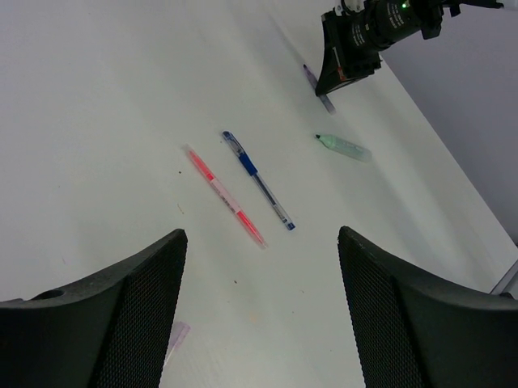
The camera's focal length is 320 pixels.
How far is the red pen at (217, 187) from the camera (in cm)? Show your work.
True size ≈ 15.2 cm
Edge pixels: (184, 145), (264, 245)
Apparent size = sqrt((264 - 184)^2 + (245 - 145)^2) = 128 px
Distance from the camera = focal length * true size / apparent size = 320 * 15.2 / 128 = 38.0 cm
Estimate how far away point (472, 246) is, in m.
0.546
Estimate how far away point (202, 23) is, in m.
0.493
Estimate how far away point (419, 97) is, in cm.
73.4
